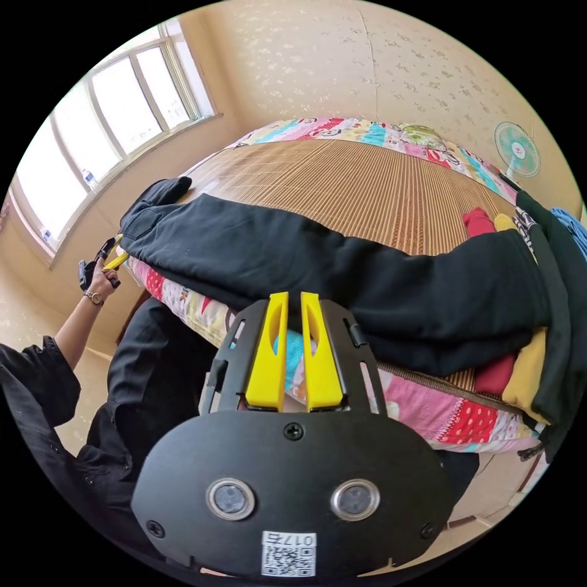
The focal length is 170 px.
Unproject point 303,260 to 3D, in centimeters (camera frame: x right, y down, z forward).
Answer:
(1.7, -5.2, 23.2)

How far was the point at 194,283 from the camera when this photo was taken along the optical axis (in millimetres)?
275

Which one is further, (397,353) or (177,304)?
(177,304)

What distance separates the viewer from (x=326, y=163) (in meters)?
0.453

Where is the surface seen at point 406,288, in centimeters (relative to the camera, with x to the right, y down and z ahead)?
(14.5, -1.3, 18.7)

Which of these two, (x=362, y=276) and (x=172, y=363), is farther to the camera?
(x=172, y=363)

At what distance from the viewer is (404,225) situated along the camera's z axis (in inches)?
11.29

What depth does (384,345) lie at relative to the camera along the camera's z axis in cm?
17.3

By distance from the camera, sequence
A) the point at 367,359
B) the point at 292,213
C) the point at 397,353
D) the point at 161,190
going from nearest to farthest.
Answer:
the point at 367,359 < the point at 397,353 < the point at 292,213 < the point at 161,190

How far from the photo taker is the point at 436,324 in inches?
5.81

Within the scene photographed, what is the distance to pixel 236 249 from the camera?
0.877 ft

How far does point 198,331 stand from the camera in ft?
0.929

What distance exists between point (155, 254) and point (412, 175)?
29.69 inches

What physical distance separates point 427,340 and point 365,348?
0.454 feet

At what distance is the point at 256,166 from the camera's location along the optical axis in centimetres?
52.8

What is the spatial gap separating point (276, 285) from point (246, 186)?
1.366 feet

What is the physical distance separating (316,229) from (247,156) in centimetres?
71.1

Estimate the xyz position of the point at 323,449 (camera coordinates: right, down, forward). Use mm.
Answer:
(10, 45, 39)

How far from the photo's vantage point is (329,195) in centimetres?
35.9

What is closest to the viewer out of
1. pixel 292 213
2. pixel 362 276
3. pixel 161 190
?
pixel 362 276

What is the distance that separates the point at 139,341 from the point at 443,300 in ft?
1.708

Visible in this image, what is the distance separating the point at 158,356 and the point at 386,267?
0.438 m
